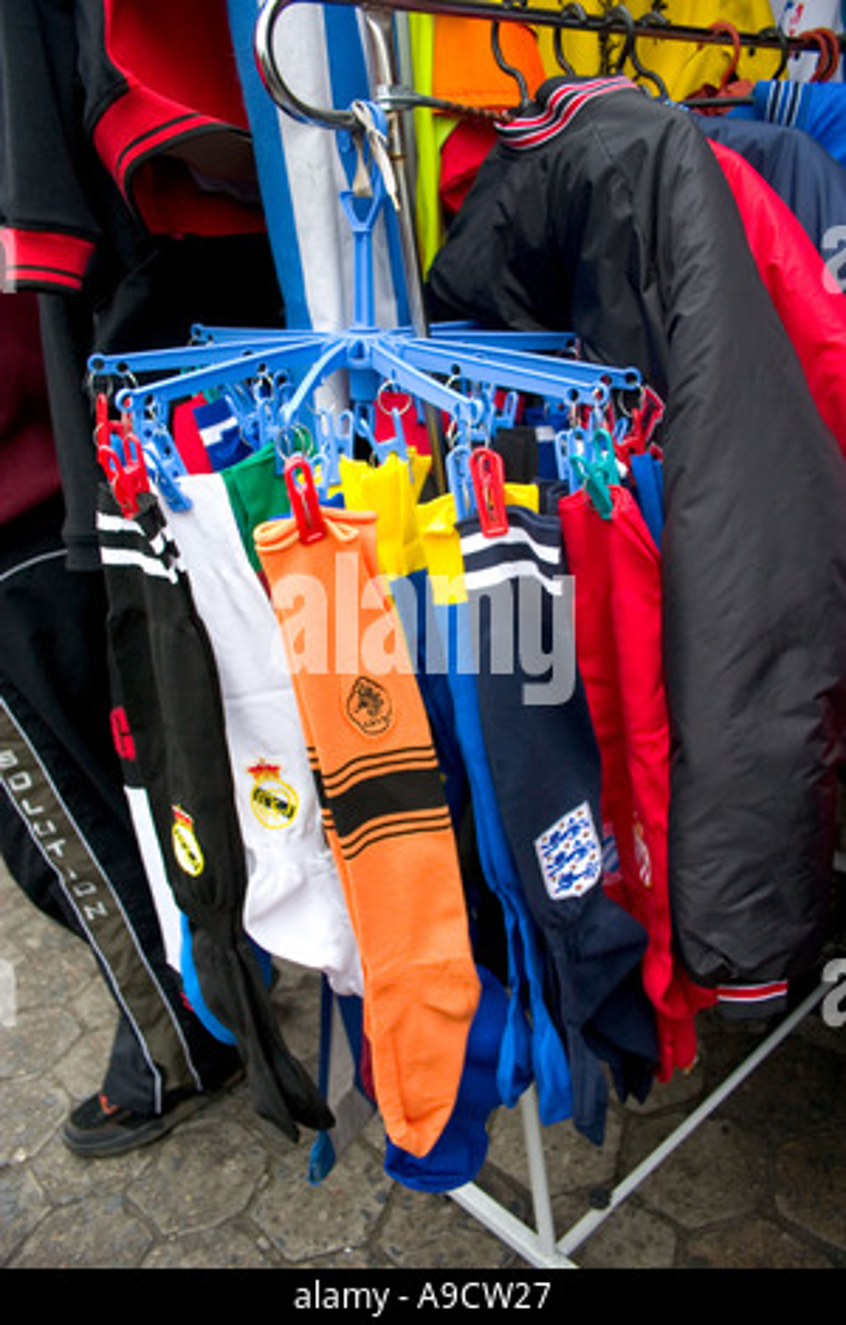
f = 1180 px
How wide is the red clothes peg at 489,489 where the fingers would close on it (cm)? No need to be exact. 2 centimetres
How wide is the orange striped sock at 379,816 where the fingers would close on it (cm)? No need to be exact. 9 centimetres
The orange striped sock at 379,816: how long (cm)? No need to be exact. 49 centimetres
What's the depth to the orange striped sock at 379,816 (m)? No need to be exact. 0.91 metres
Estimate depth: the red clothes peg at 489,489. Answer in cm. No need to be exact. 90 centimetres
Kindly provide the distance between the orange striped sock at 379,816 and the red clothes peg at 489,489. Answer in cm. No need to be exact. 27 centimetres
